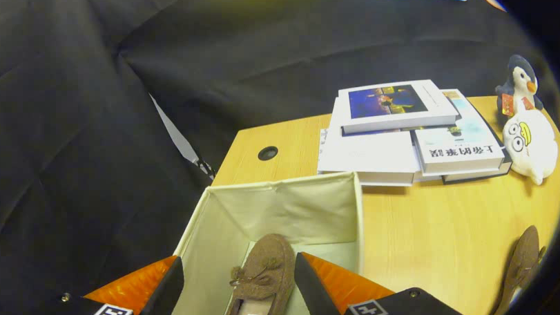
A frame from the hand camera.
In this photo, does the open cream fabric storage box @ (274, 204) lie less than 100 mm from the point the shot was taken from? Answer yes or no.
No
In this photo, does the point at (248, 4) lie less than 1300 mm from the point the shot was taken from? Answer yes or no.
Yes
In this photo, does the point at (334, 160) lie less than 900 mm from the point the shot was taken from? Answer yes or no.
Yes
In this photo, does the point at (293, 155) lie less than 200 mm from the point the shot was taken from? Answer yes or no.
No
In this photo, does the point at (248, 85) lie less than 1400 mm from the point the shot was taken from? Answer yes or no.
Yes
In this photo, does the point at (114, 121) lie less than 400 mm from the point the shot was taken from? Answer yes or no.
No
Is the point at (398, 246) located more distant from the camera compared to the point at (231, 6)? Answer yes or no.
No
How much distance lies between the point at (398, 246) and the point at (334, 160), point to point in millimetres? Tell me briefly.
About 198 mm apart.
